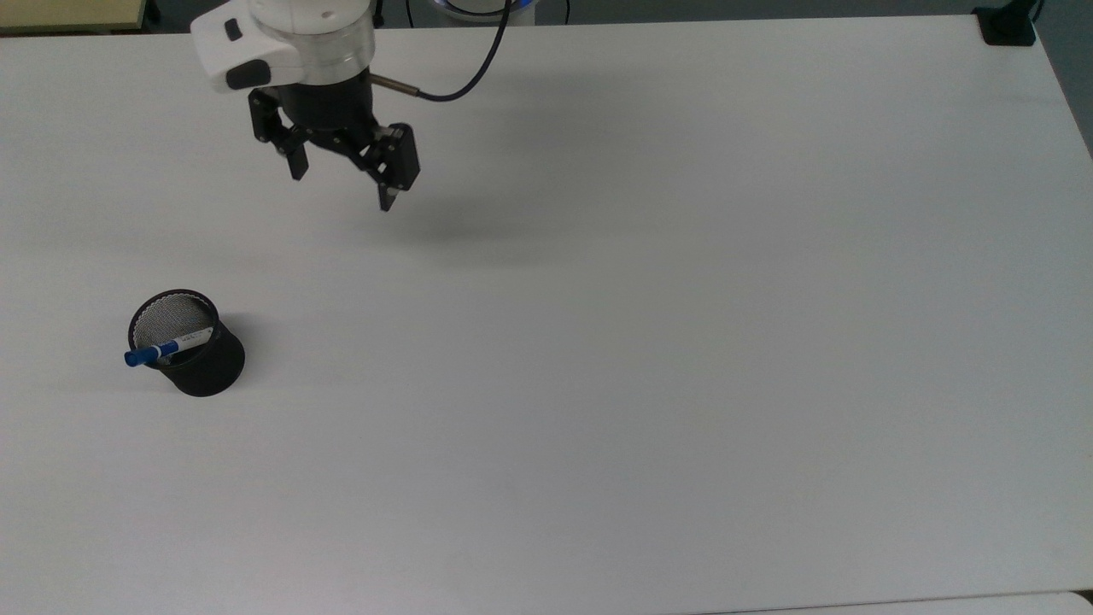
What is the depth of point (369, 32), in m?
0.569
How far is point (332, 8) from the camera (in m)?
0.525
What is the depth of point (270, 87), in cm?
65.8
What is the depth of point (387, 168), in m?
0.694
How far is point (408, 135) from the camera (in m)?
0.656
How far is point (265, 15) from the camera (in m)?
0.528
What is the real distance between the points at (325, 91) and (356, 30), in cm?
5.9
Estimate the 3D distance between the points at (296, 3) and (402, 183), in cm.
19.6
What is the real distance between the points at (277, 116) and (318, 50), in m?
0.172
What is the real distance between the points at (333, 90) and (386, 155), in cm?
10.8
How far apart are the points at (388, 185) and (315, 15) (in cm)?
19.2
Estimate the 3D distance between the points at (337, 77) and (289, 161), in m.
0.168
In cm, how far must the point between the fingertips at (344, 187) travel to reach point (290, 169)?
5.2
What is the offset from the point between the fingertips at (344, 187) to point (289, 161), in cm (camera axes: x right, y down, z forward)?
-4.5, -2.1, -2.5
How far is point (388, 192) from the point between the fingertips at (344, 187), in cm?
5.7
